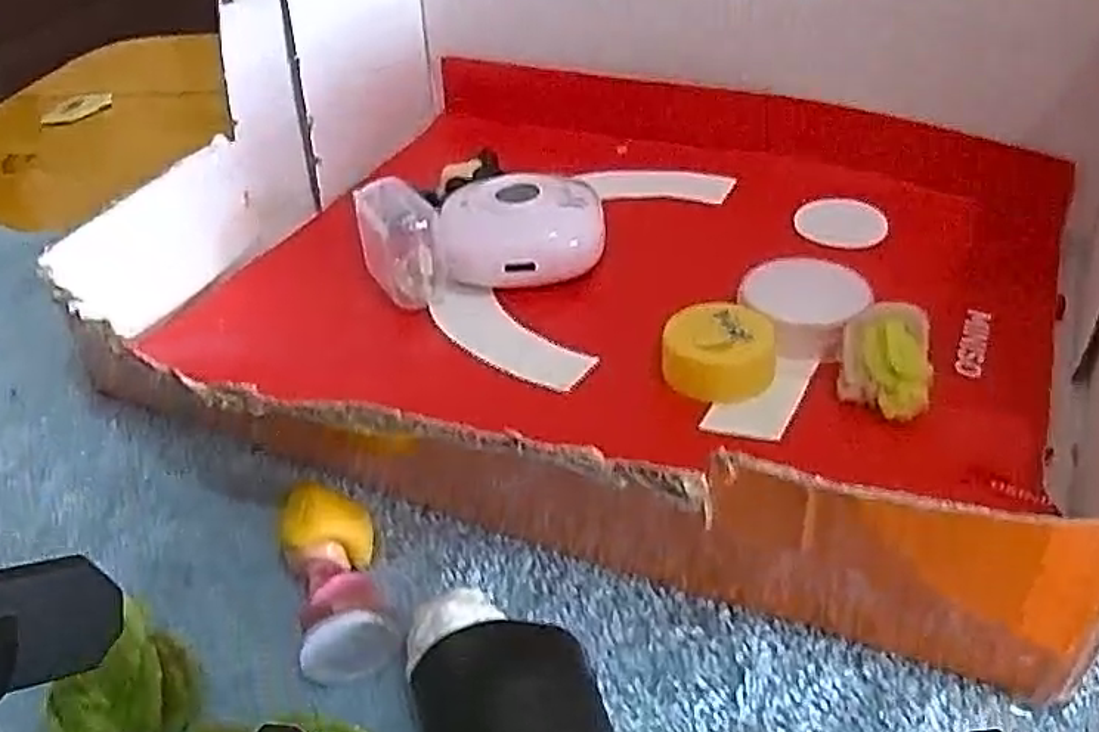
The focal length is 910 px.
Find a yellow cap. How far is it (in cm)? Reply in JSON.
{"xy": [316, 511], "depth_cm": 19.0}
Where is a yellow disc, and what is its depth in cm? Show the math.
Location: (718, 344)
Opposite edges: (661, 352), (776, 352)
Size in the image = 776 - 661 = 115 px
Actual size: about 2.9 cm
Depth = focal length * actual size / size in the image = 910 * 2.9 / 115 = 22.9 cm
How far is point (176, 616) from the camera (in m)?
0.190
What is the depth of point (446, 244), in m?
0.257
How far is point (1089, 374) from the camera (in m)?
0.235
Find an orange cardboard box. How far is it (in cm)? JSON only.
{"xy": [1005, 92], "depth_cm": 27.1}
